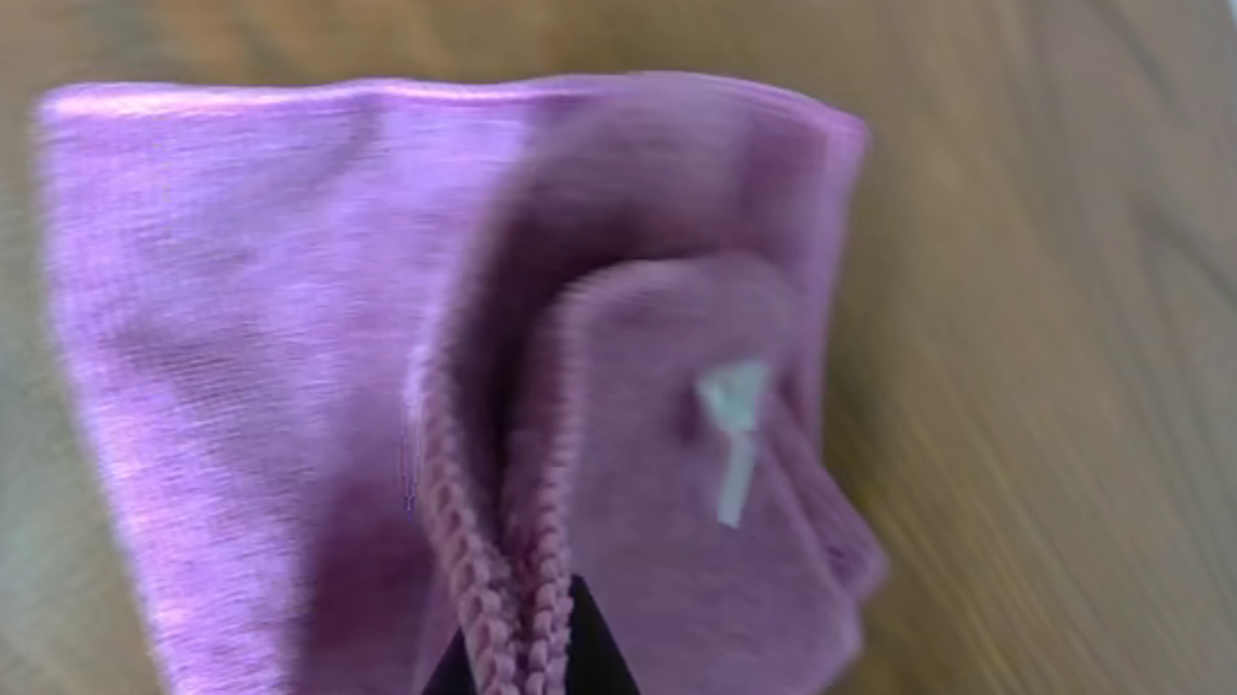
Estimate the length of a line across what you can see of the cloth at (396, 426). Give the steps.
Actual size ≈ 17.1 cm
Edge pixels: (85, 432), (818, 420)
Apparent size = √((818 - 85)² + (432 - 420)²) = 733 px
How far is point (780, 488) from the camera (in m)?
0.190
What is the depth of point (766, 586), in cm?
18.9
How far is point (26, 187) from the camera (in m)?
0.123
